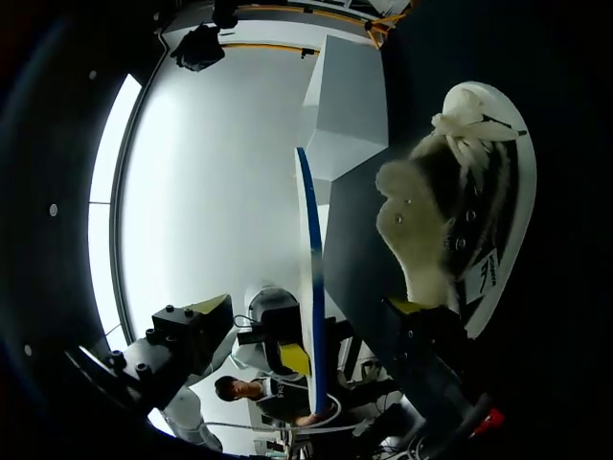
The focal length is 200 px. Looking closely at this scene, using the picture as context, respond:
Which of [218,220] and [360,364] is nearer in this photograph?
[218,220]

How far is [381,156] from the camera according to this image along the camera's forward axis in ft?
1.181

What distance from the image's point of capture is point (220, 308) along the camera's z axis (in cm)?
9.6

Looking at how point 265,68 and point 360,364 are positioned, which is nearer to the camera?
point 265,68

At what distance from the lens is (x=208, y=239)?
1349mm

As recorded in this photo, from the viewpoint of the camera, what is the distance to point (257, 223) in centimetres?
139.6

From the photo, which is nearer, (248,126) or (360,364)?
(248,126)

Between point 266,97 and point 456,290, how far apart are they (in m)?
1.700

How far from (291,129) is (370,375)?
211.1cm

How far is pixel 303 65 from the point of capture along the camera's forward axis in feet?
4.285

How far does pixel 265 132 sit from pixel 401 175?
1.496 meters

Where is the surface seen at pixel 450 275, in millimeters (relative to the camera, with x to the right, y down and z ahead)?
(84, 28, 95)

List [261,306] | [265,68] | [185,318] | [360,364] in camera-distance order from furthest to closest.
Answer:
[360,364]
[265,68]
[261,306]
[185,318]

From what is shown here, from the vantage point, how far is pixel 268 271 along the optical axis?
56.29 inches

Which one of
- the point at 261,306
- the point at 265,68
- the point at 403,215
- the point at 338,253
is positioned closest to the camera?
the point at 403,215

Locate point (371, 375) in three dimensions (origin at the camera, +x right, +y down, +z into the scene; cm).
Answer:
(54.0, 125.3, 132.2)

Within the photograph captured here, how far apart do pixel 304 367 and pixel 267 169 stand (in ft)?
4.602

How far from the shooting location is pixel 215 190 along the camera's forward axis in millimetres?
1337

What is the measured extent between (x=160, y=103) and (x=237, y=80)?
75.7 centimetres

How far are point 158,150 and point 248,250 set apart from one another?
1.123 metres

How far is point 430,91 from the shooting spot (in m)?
0.204

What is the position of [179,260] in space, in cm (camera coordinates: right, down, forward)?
(-97.2, 24.3, 129.6)

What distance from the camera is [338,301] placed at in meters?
0.532
